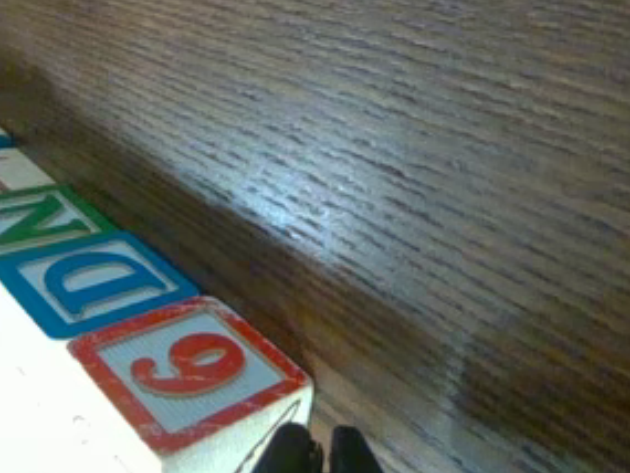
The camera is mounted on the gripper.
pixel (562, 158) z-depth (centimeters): 7.8
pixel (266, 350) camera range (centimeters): 12.3
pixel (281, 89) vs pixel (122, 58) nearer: pixel (281, 89)
